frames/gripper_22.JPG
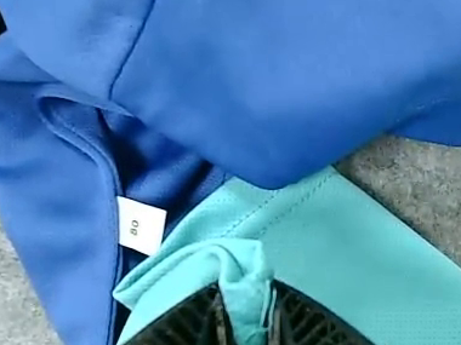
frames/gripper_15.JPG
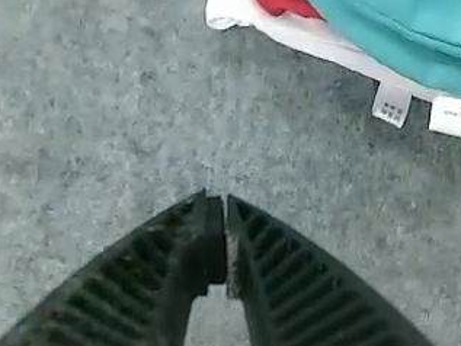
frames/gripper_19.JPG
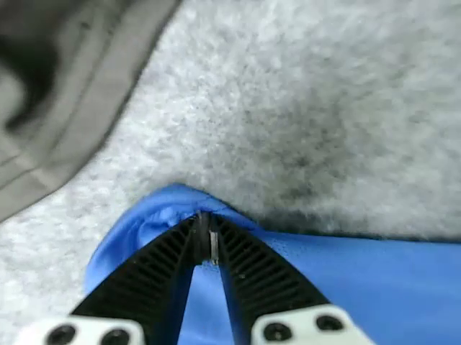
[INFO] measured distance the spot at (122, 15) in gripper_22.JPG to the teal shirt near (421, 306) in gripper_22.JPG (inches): 4.5
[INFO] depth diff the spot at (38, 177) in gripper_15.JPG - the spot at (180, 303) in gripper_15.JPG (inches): 5.1
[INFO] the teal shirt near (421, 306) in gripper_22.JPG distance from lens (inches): 6.2
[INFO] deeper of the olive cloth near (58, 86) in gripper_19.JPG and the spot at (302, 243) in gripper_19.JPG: spot at (302, 243) in gripper_19.JPG
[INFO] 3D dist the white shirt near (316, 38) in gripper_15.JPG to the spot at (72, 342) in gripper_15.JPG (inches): 6.7
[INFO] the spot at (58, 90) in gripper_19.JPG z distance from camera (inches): 4.3
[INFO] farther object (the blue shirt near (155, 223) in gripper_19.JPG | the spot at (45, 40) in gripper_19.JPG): blue shirt near (155, 223) in gripper_19.JPG
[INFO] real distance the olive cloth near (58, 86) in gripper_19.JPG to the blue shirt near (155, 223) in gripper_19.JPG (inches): 2.4
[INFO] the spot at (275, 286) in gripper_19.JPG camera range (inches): 3.4
